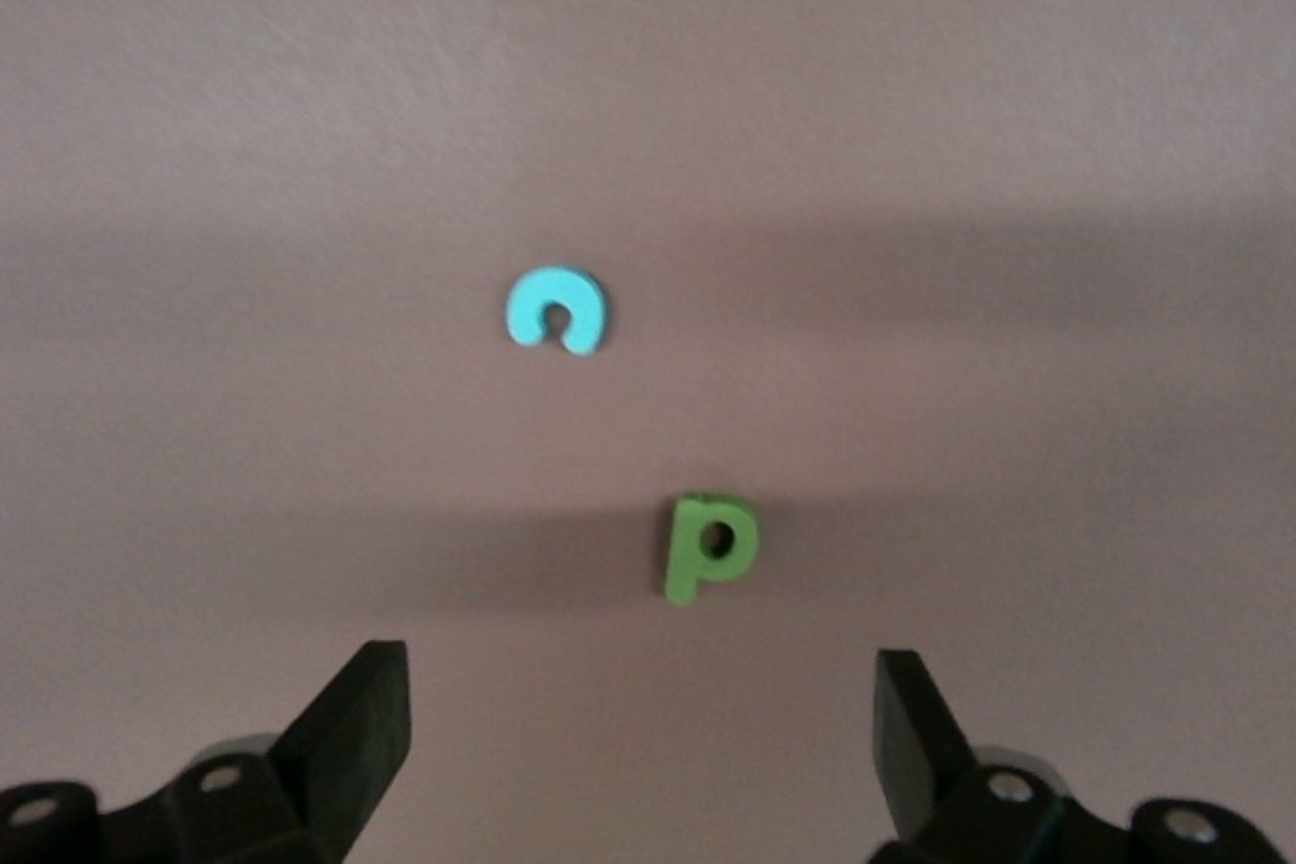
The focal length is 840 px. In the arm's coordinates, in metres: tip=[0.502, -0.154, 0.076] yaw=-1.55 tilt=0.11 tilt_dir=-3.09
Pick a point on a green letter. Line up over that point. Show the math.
Green letter: pixel (708, 544)
Going straight down, the gripper lands at: (657, 535)
Offset right in the image ≈ 0.014 m
Offset up in the image ≈ -0.002 m
Image right, in the arm's axes = (cos(yaw), sin(yaw)) = (cos(-1.55), sin(-1.55)) = (0.021, -1.000)
Image up, in the arm's axes = (-sin(yaw), cos(yaw)) = (1.000, 0.021)
Move = offset right × image right + offset up × image up = 0.014 × (0.021, -1.000) + (-0.002) × (1.000, 0.021) = (-0.002, -0.014) m
New position = tip + move = (0.502, -0.154) + (-0.002, -0.014) = (0.500, -0.168) m
Length of the move = √((-0.002)² + (-0.014)²) = 0.014 m
Lined up to begin with (within 0.02 m)? 0.014 < 0.02, so yes
